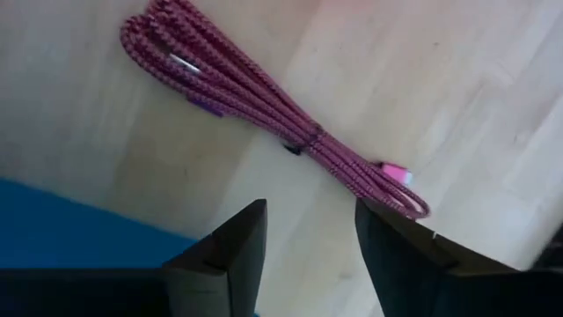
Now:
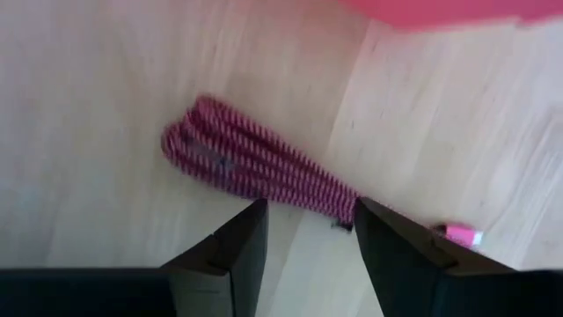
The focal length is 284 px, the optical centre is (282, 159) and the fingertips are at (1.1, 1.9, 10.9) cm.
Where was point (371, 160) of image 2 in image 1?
[326, 89]
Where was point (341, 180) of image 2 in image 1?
[299, 105]
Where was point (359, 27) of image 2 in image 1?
out of view
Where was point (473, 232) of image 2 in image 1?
[405, 173]
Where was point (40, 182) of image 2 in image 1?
out of view
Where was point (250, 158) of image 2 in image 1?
[216, 68]
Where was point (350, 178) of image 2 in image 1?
[306, 103]
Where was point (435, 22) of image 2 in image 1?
out of view
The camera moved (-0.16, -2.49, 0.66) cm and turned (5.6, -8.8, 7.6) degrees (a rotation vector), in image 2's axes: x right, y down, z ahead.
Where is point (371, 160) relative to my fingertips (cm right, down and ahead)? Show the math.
Match in image 1: (326, 89)
Lens distortion: small
With the camera's turn undone = (326, 89) rotated by (-5.6, 8.8, -7.6) degrees = (363, 108)
Parallax in y = 108 − 160 = -52 px
Pixels from centre = 108 − 159 = -51 px
Depth = (focal length × move down − pixels from centre × move ahead) ÷ parallax = (284 × (-2.49) − (-51) × 0.66) ÷ (-52) = (-707.16 − (-33.66)) ÷ (-52) = -673.5 ÷ (-52) = 13.0 cm
Right of the camera = (x − centre x) × depth ÷ focal length = (371 − 282) × 13.0 ÷ 284 = 4.1 cm
Down from the camera = (y − centre y) × depth ÷ focal length = (160 − 159) × 13.0 ÷ 284 = 0.0 cm
Offset = (right, down, depth) − fingertips = (4.1, 0.0, 13.0) − (1.1, 1.9, 10.9) = (3.0, -1.9, 2.1) cm
If I closed now, would that point be between the fingertips? no
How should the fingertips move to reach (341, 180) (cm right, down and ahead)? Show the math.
Match in image 1: (299, 105)
Lens distortion: small
With the camera's turn undone = (299, 105) rotated by (-5.6, 8.8, -7.6) degrees = (337, 128)
Parallax in y = 128 − 180 = -52 px
Pixels from centre = 128 − 159 = -31 px
Depth = (focal length × move down − pixels from centre × move ahead) ÷ parallax = (284 × (-2.49) − (-31) × 0.66) ÷ (-52) = (-707.16 − (-20.46)) ÷ (-52) = -686.7 ÷ (-52) = 13.2 cm
Right of the camera = (x − centre x) × depth ÷ focal length = (341 − 282) × 13.2 ÷ 284 = 2.7 cm
Down from the camera = (y − centre y) × depth ÷ focal length = (180 − 159) × 13.2 ÷ 284 = 1.0 cm
Offset = (right, down, depth) − fingertips = (2.7, 1.0, 13.2) − (1.1, 1.9, 10.9) = (1.6, -0.9, 2.3) cm
If I closed now, would that point be between the fingertips? no
